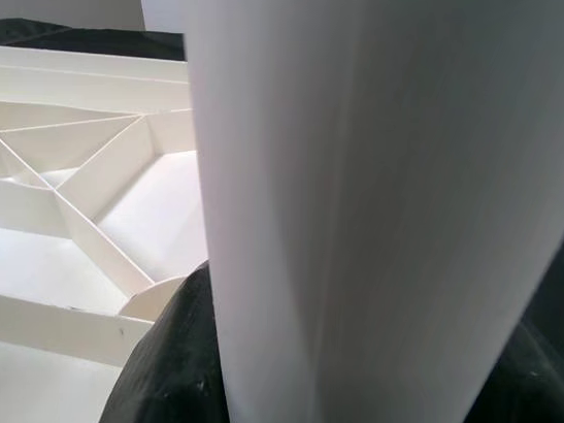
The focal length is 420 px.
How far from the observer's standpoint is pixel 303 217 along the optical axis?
5.2cm

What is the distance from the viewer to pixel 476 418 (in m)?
0.060

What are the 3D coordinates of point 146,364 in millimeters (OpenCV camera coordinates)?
(-19, 22, 60)

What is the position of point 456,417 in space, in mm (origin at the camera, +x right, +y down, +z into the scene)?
(25, 30, 59)

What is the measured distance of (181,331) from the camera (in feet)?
0.207

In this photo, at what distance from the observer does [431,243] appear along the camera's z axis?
0.168 feet

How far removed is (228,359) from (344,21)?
0.046m

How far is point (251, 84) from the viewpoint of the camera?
4.9 cm

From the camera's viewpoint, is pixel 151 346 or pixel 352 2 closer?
pixel 352 2

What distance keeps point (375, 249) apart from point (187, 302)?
33 millimetres

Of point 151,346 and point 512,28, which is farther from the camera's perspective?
point 151,346

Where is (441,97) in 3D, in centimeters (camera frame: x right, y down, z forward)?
(1.7, -1.2, 4.4)

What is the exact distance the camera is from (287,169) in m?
0.051

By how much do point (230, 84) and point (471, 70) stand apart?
0.027 metres

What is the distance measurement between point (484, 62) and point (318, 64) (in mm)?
17

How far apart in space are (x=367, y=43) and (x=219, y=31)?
18 millimetres

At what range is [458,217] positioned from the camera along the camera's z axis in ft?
0.163

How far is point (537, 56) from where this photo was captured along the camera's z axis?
1.67 inches

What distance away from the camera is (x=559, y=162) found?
4.8 centimetres

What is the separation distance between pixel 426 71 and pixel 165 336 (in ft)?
0.166
